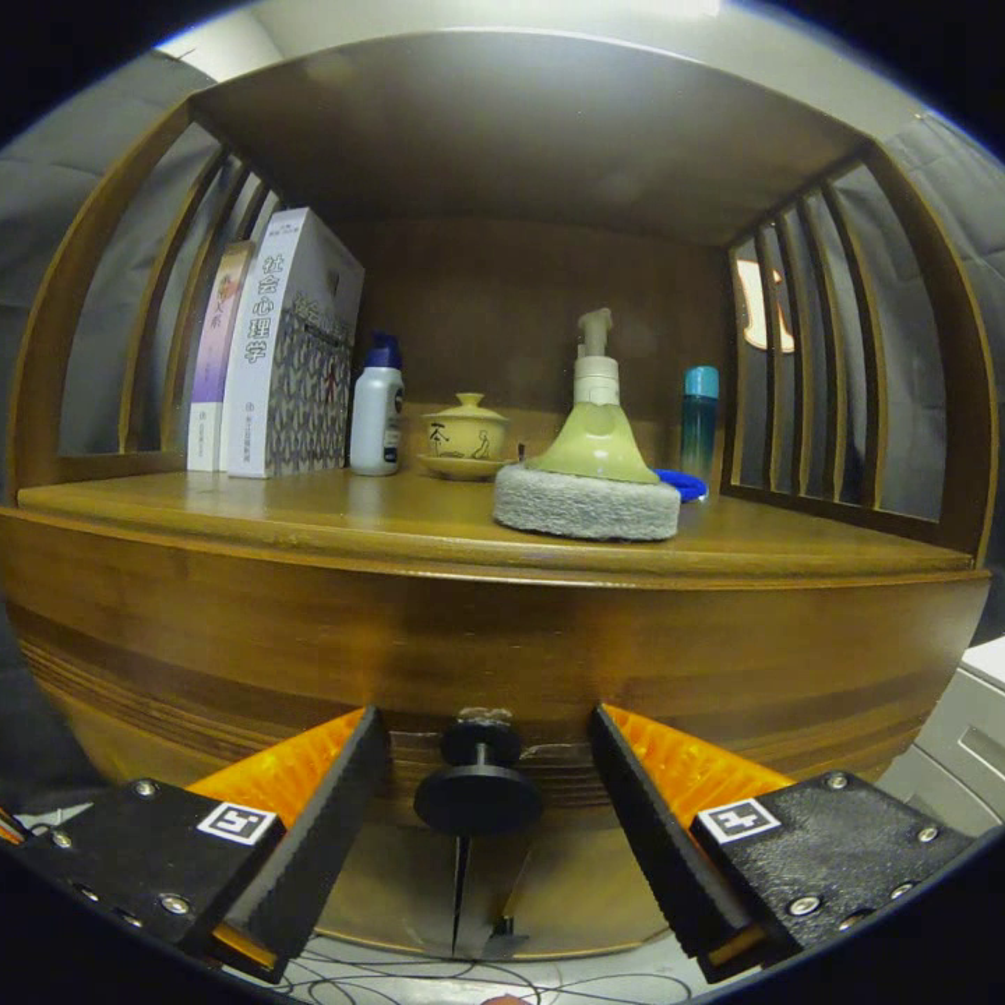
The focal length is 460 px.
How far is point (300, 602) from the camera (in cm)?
14.1
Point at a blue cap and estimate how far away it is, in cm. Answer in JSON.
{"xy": [384, 351], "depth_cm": 34.9}
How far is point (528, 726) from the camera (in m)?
0.15
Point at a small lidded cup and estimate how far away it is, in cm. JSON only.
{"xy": [462, 436], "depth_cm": 35.9}
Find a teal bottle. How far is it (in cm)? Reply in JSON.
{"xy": [700, 418], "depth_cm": 38.1}
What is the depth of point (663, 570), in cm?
14.3
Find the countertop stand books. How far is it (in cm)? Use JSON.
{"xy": [272, 349], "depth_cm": 27.2}
